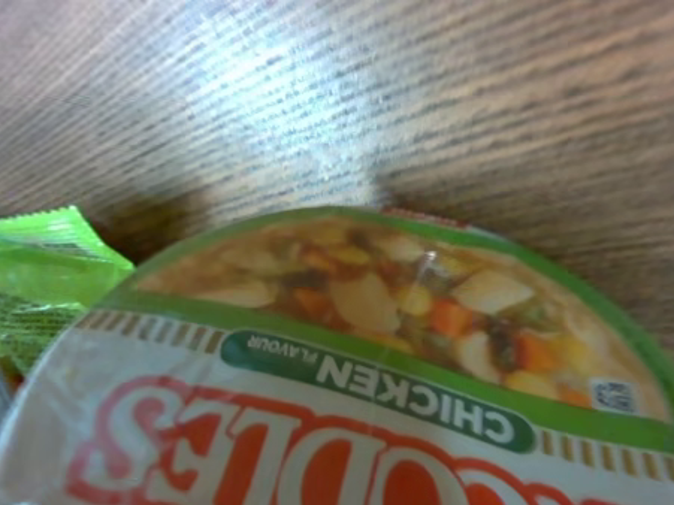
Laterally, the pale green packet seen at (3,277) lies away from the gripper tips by 11.8 centimetres to the left.
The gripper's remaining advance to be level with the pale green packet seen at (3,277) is 6.5 centimetres.
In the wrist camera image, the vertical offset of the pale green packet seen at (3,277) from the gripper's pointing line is 0.5 centimetres up.
